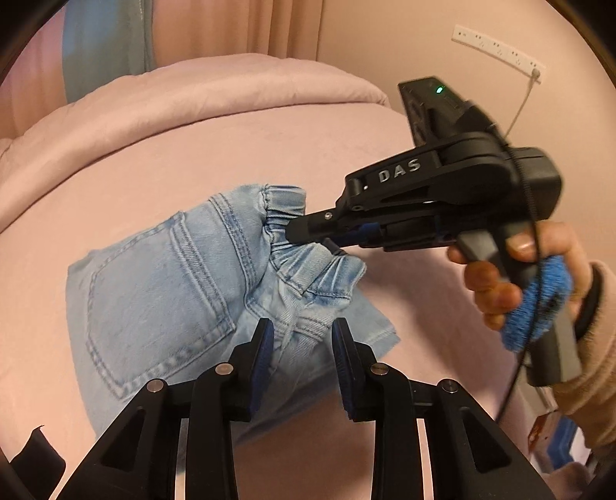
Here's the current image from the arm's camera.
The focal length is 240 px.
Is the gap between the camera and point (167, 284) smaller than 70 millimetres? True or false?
false
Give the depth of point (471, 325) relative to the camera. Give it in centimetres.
17.5 centimetres
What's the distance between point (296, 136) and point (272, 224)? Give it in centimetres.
29.8 centimetres
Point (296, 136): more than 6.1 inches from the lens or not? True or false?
true
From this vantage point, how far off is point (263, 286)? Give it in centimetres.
12.9 centimetres
